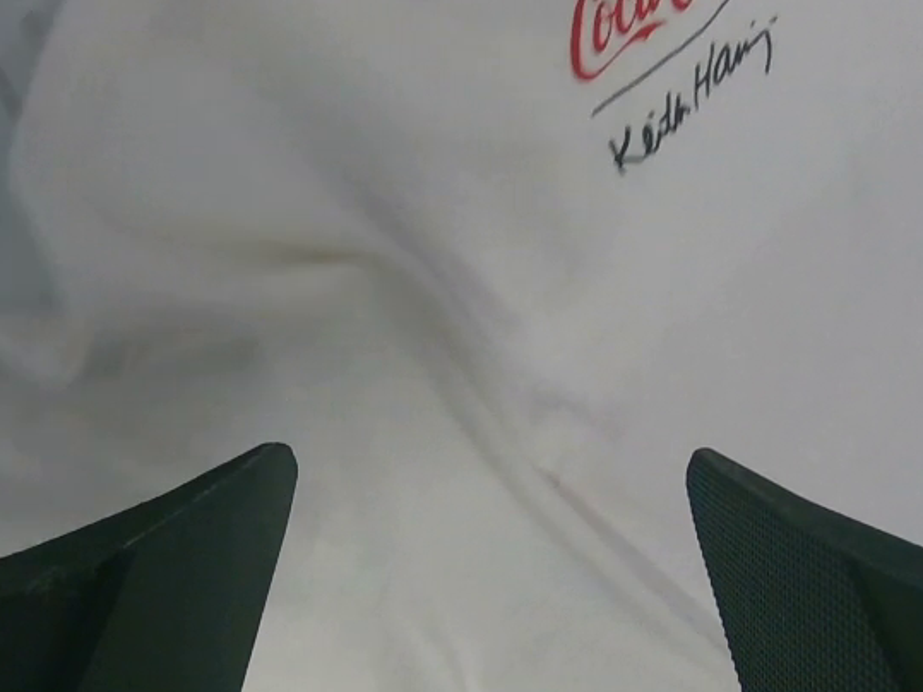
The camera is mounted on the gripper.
The red logo at column 620, row 17, as compared with the white cloth at column 377, row 218, is found further to the right in the image.
the on-screen vertical direction for getting the red logo at column 620, row 17 to the white cloth at column 377, row 218 is down
